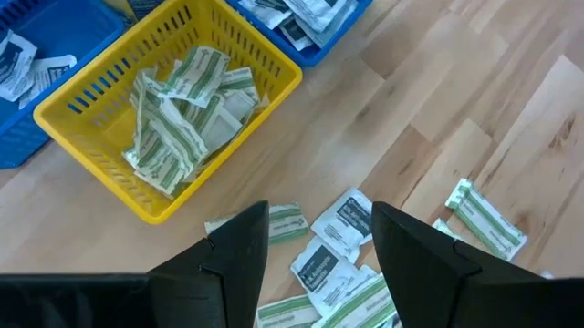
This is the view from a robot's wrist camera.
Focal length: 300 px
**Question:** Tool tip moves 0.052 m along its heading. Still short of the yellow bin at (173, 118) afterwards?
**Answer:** yep

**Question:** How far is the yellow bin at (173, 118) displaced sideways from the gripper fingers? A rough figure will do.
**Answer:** 4 in to the left

